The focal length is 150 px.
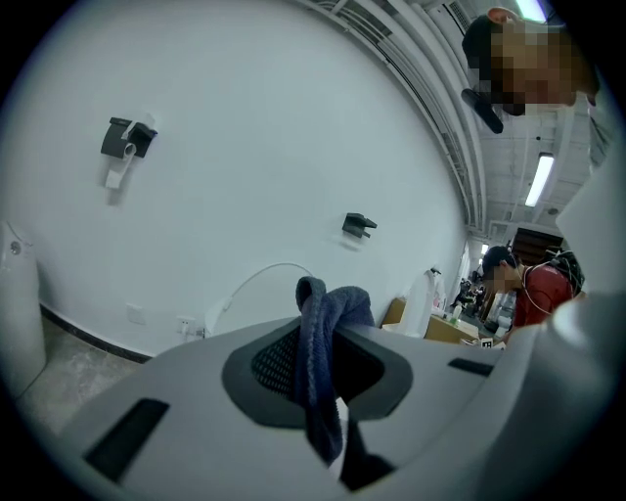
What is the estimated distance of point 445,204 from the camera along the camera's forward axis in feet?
5.419

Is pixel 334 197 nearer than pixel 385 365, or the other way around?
pixel 385 365

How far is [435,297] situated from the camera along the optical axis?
1.286m

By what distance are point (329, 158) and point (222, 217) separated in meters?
0.571

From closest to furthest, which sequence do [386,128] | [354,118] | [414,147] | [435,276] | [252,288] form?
[252,288] < [354,118] < [386,128] < [414,147] < [435,276]

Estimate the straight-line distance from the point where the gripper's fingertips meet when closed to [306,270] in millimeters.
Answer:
306

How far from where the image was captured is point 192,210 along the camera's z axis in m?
0.452

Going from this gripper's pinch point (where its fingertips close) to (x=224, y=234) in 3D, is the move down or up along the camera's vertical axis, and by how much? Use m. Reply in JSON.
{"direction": "up", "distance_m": 0.104}

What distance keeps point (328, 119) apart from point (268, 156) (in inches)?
15.62

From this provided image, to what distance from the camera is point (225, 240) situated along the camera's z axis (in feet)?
1.750

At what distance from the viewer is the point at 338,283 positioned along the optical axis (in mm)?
873

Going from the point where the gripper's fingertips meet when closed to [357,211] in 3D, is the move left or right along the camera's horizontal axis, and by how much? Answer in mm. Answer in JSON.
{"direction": "right", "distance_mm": 259}

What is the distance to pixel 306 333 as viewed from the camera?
0.268 ft

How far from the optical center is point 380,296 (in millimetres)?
1151

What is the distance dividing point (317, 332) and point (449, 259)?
341.7 cm

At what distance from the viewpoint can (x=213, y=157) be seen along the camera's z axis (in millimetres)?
445

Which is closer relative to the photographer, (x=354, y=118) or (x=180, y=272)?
(x=180, y=272)

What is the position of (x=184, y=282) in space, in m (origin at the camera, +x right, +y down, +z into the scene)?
(-0.513, 0.141, 0.477)

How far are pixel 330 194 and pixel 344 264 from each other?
1.358 feet

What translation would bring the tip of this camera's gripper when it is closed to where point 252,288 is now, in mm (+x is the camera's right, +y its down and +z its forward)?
(-151, 46, 227)

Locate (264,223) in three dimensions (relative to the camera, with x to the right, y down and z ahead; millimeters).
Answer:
(-198, -100, 598)

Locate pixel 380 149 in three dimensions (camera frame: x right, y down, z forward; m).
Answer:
(0.468, -0.666, 0.838)

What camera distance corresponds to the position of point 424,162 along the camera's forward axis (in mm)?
1176

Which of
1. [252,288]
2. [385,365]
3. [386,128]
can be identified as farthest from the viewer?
[386,128]

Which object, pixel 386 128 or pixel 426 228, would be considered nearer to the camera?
pixel 386 128

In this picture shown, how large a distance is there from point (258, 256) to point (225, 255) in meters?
0.137

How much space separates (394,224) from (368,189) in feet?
1.303
